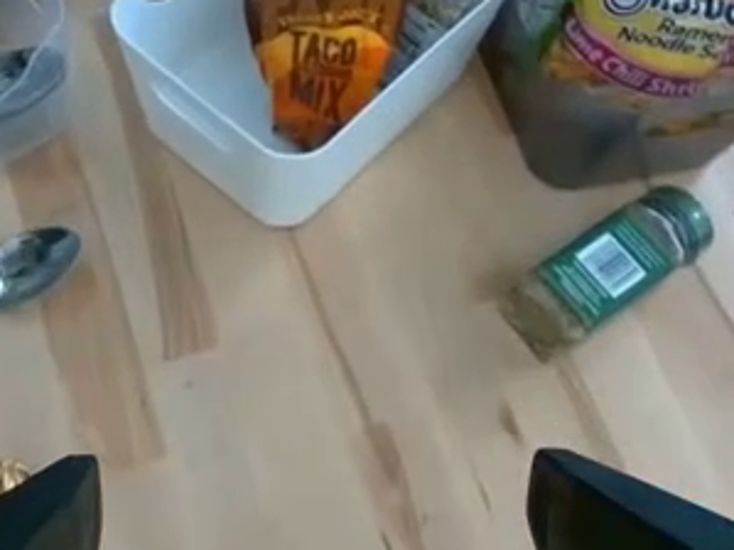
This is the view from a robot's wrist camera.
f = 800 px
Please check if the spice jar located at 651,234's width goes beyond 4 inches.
no
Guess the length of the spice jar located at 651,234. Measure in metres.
Around 0.114 metres, longest side.
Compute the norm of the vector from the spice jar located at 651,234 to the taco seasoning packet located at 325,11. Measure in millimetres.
They're about 199 millimetres apart.
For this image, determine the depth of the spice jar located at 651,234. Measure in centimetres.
The spice jar located at 651,234 sits about 40.6 centimetres away.
